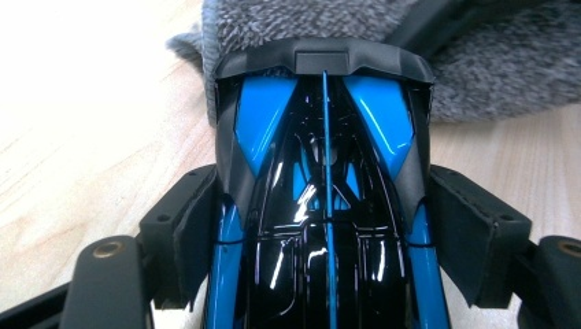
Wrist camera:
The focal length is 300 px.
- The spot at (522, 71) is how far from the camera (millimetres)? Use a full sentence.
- Looking through the camera, the spot at (522, 71) is about 102 millimetres away.
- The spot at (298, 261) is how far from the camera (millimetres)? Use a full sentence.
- Looking through the camera, the spot at (298, 261) is about 69 millimetres away.
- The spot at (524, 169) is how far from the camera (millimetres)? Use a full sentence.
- Looking through the camera, the spot at (524, 169) is about 129 millimetres away.
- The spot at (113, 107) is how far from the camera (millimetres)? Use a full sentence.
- Looking through the camera, the spot at (113, 107) is about 135 millimetres away.
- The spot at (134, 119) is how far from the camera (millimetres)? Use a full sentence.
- Looking through the camera, the spot at (134, 119) is about 133 millimetres away.
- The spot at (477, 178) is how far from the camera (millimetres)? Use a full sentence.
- Looking through the camera, the spot at (477, 178) is about 126 millimetres away.
